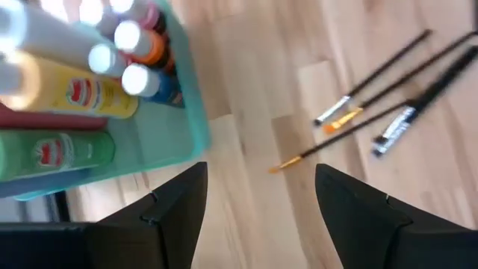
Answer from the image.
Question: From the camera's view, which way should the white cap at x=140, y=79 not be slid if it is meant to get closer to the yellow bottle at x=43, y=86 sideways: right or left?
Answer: right

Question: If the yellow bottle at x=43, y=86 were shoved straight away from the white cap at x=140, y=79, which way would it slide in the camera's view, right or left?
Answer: left

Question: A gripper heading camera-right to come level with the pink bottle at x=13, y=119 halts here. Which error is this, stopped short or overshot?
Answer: overshot

